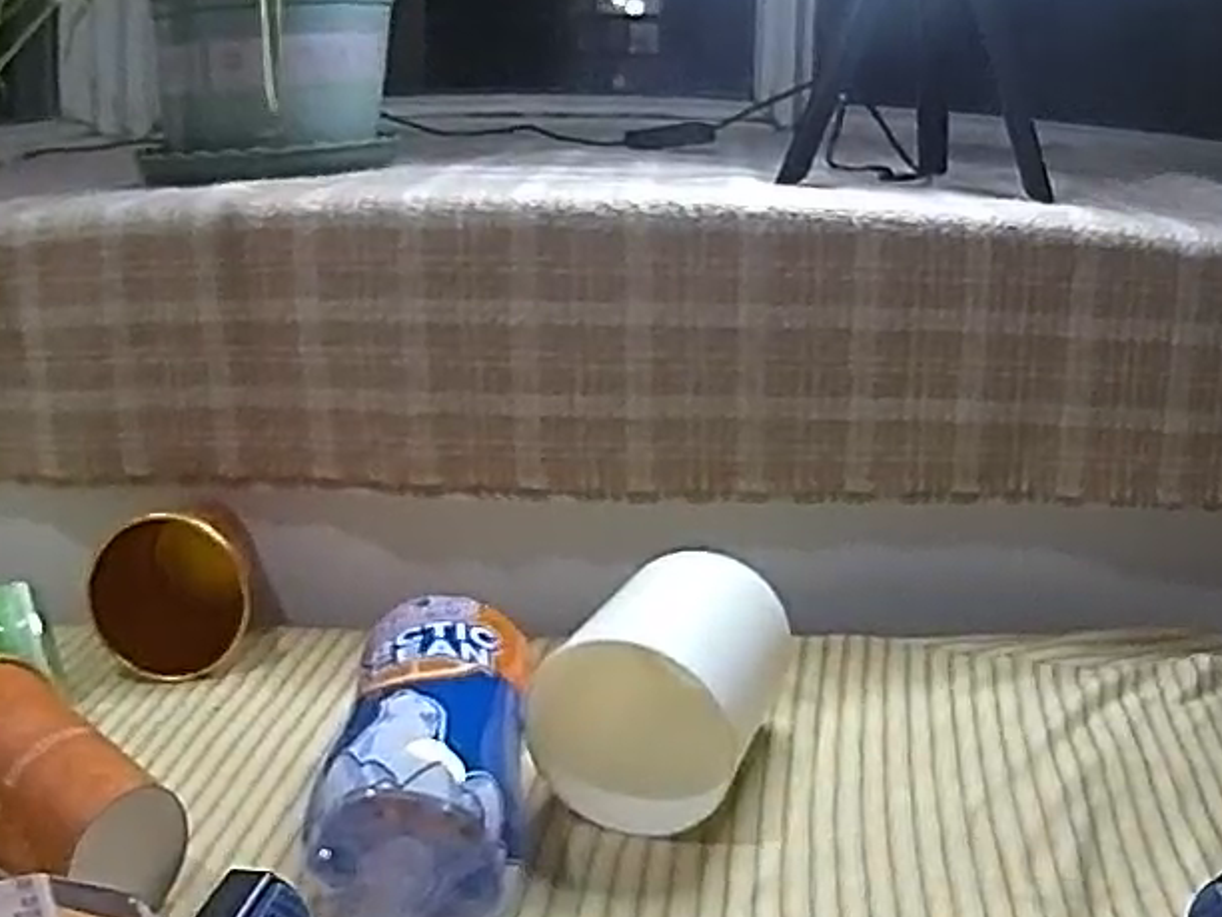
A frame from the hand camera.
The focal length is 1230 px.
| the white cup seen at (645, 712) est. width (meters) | 0.07 |
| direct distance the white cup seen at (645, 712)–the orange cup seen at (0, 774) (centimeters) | 20 |
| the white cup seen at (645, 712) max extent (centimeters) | 11 |
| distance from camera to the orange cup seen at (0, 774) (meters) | 0.31 |
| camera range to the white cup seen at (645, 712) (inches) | 15 |
